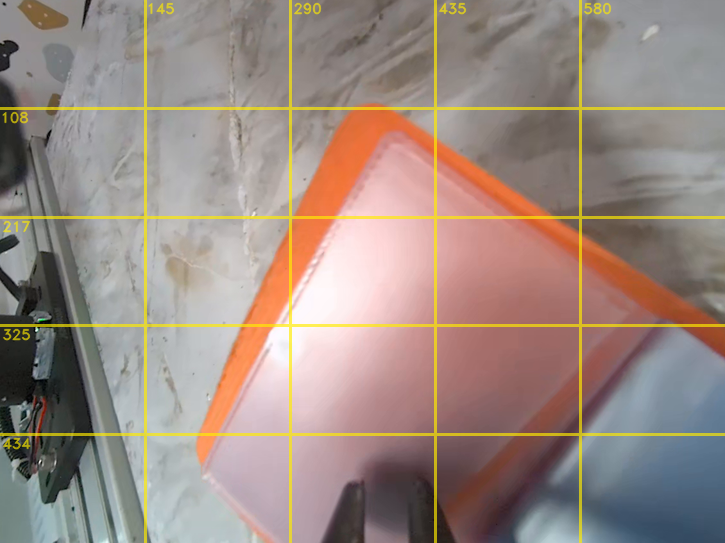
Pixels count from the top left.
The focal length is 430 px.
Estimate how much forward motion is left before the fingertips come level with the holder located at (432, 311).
0.4 inches
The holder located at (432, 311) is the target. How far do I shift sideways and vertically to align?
right: 0.4 inches / up: 1.6 inches
